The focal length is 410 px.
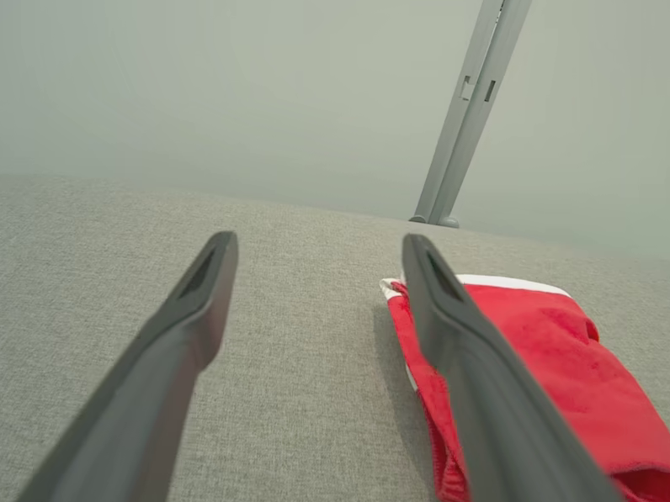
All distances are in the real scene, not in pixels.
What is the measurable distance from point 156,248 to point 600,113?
76.3cm

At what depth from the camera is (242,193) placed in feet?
2.489

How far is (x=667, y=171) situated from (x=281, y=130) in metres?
0.722

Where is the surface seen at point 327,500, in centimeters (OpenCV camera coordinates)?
(-0.4, 12.0, 20.2)

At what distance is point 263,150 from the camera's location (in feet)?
2.350

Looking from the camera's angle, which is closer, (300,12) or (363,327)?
(363,327)

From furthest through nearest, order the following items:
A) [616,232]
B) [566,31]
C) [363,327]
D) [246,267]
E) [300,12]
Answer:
[616,232] > [566,31] > [300,12] > [246,267] > [363,327]

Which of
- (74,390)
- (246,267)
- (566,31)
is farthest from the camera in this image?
(566,31)

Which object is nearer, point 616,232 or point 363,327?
point 363,327

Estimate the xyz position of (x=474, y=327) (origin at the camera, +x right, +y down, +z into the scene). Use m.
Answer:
(0.027, 0.015, 0.082)

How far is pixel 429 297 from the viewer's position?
8.9cm

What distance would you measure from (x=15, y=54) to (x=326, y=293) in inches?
26.87

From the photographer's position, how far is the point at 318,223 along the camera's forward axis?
0.432 metres

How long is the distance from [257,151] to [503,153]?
44.3cm

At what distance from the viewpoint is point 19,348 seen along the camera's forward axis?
0.749ft

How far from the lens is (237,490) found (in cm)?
19.6

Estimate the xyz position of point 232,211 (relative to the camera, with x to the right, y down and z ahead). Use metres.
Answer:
(-0.106, -0.041, 0.416)

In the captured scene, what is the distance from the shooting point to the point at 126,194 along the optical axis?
40.9 centimetres

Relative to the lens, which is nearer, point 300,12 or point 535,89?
point 300,12

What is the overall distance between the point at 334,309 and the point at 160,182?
0.560 m

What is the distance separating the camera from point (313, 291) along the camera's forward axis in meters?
0.323

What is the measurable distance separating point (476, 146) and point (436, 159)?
0.244 ft

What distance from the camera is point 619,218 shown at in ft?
2.757
